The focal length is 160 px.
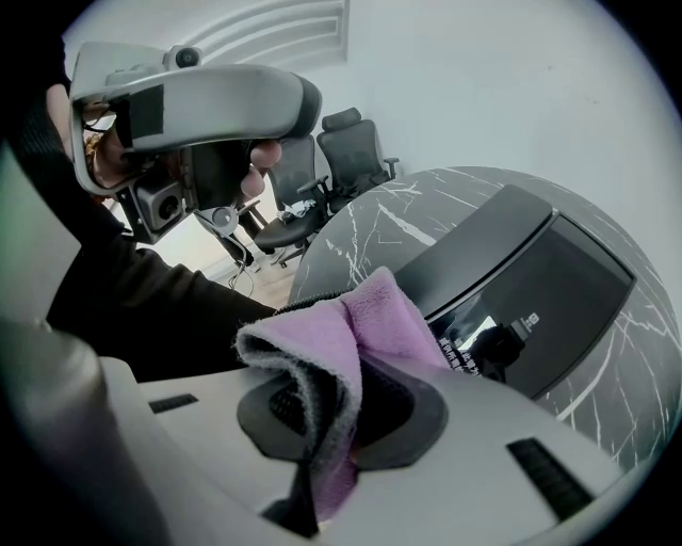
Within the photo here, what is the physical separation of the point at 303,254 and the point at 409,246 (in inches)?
48.16

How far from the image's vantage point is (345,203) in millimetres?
1075

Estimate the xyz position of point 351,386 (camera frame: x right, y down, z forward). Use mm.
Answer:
(3, 60, 74)

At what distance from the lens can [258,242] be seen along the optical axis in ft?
3.575

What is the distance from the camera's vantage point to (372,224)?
0.285 m

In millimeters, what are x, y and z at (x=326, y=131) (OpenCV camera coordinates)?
(-168, -1212, 1125)

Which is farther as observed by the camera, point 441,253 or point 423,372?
point 441,253

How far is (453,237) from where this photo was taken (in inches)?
4.16

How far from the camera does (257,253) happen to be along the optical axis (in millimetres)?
1778

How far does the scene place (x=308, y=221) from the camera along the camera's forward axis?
104.8 centimetres

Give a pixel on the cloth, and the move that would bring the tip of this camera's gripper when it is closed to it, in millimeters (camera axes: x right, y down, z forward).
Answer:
(362, 332), offset (19, -10, 4)

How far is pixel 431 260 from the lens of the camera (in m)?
0.110

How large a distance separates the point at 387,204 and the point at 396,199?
26 mm

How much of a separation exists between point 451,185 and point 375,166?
44.30 inches

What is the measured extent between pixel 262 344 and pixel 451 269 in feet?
0.405

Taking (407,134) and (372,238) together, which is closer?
(372,238)

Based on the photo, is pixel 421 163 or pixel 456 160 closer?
pixel 456 160

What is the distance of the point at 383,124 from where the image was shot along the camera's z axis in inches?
38.54
